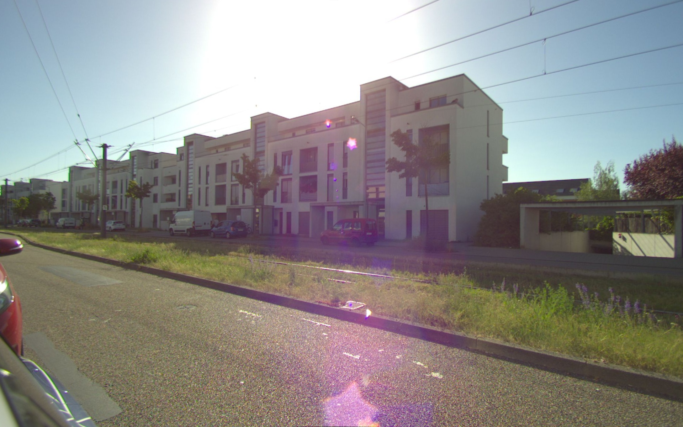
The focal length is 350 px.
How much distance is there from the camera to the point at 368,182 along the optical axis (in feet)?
102

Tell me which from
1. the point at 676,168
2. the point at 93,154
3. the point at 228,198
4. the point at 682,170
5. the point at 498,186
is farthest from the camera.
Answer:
the point at 228,198

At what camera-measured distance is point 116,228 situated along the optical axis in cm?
4761

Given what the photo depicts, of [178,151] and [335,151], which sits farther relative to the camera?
[178,151]

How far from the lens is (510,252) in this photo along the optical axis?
18197 mm

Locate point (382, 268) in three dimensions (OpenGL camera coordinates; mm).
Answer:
(1478, -1749, -11323)

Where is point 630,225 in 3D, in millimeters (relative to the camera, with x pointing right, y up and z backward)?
(20879, -920, -25201)

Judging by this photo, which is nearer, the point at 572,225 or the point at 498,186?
the point at 572,225

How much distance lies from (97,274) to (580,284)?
11969 mm

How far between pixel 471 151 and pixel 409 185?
5.47 metres

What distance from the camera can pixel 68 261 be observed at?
12.5m

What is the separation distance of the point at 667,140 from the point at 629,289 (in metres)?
20.9

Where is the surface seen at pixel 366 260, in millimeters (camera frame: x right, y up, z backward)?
(1175, -1800, -13716)

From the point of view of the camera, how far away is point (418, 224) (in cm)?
2729

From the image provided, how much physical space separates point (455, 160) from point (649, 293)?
62.4 feet

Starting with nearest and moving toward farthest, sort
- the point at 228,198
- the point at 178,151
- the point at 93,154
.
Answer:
the point at 93,154 → the point at 228,198 → the point at 178,151

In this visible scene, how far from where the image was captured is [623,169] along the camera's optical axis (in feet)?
90.5

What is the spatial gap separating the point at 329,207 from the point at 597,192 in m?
40.8

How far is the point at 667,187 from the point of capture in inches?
881

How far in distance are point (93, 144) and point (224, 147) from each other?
2218 cm

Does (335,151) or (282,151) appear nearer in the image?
(335,151)

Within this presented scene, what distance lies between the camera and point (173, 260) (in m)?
10.3

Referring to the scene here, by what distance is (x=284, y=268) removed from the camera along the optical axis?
11056mm
